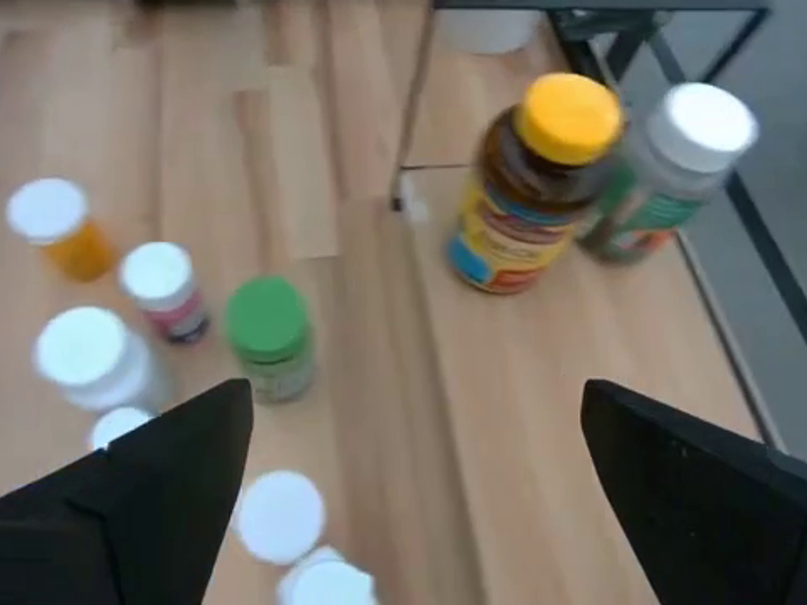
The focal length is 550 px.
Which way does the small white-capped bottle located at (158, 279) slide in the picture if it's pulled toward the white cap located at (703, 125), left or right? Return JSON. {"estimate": "right"}
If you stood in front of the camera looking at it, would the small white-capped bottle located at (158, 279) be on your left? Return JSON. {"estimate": "no"}
